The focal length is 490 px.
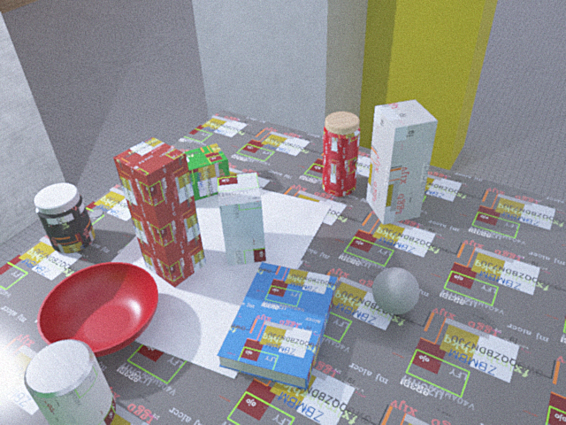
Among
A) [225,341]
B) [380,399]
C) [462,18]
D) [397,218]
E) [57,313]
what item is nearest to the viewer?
[380,399]

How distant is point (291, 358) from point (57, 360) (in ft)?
0.91

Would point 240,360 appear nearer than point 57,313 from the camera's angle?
Yes

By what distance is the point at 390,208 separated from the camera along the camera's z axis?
0.85m

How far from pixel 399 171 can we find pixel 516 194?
28.1 centimetres

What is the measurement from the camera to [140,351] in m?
0.69

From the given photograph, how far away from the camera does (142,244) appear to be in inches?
30.22

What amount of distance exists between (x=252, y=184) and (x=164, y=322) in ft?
0.80

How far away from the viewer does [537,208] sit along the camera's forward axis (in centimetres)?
89.6

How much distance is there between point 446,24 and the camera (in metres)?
1.71

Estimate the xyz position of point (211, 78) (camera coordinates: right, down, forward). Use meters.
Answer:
(-0.283, -0.532, 1.961)

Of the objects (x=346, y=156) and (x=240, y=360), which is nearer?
(x=240, y=360)

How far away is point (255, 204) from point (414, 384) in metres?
0.33

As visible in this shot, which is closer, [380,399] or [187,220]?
[380,399]

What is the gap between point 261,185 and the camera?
97.8cm

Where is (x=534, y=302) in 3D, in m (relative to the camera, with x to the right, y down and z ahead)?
(0.372, 0.133, 0.730)

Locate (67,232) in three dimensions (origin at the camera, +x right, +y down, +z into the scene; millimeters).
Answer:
(-353, 33, 810)

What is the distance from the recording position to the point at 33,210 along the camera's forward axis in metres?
1.86

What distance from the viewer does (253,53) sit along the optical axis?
178.8 centimetres

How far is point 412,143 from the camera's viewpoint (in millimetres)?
780

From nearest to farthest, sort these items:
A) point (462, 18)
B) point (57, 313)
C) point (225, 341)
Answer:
1. point (225, 341)
2. point (57, 313)
3. point (462, 18)

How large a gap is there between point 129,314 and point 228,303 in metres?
0.15
